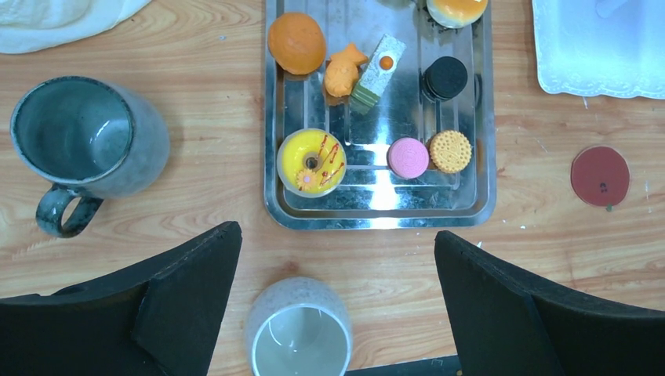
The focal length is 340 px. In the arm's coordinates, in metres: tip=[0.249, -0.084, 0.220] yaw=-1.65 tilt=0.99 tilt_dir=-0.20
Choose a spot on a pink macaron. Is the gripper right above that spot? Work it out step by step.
Pink macaron: pixel (407, 152)
Where the gripper would land: (304, 228)
Offset right in the picture ≈ 0.110 m
Offset up in the picture ≈ 0.085 m
Picture right, in the arm's axes = (cos(yaw), sin(yaw)) = (cos(-1.65), sin(-1.65)) = (-0.079, -0.997)
Picture up, in the arm's axes = (-sin(yaw), cos(yaw)) = (0.997, -0.079)
Move = offset right × picture right + offset up × picture up = 0.110 × (-0.079, -0.997) + 0.085 × (0.997, -0.079) = (0.076, -0.116) m
Target = tip + move = (0.249, -0.084) + (0.076, -0.116) = (0.325, -0.200) m
Distance to move = √(0.076² + (-0.116)²) = 0.139 m
Lined up (within 0.02 m)? 0.139 ≥ 0.02, so no
